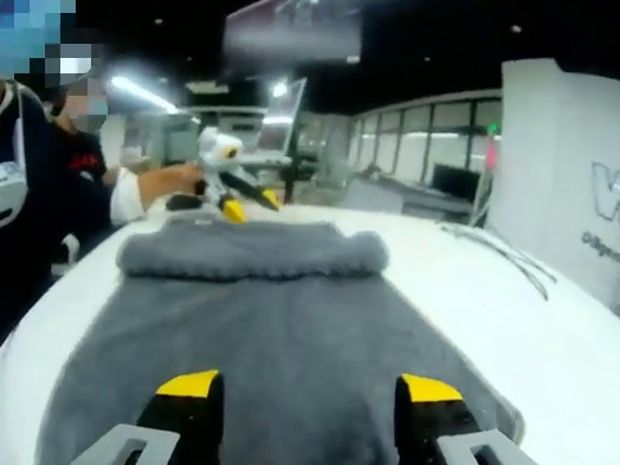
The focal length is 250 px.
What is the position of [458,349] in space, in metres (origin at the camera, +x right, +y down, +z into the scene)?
(0.144, 0.107, 0.191)

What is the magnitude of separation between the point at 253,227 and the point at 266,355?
0.985ft

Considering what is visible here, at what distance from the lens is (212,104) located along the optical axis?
448.4cm

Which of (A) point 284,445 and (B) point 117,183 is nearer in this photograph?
(A) point 284,445

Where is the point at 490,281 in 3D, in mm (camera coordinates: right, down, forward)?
(334, 78, 371)

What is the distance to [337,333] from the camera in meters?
0.197

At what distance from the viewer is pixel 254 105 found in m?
4.744

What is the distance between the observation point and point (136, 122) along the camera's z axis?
12.718ft

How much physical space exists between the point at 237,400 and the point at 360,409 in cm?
7.6

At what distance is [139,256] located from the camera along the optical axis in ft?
0.789

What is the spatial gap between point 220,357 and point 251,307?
0.071m

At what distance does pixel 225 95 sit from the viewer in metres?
4.492

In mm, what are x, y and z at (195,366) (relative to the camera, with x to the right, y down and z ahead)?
(-77, 88, 138)

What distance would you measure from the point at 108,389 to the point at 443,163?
450.5cm

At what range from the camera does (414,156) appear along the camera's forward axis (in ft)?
14.399

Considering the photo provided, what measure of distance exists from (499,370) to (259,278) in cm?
27.3

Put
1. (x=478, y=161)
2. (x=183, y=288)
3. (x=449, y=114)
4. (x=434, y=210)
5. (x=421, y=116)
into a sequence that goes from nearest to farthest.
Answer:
(x=183, y=288) < (x=434, y=210) < (x=478, y=161) < (x=449, y=114) < (x=421, y=116)

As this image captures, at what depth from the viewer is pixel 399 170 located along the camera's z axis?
4840 millimetres

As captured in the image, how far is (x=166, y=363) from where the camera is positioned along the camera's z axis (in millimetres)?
134

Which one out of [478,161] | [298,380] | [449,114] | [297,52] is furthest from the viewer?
[449,114]

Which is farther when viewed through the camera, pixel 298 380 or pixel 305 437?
pixel 298 380

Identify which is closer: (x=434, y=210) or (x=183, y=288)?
(x=183, y=288)

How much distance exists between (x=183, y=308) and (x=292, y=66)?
73.7cm
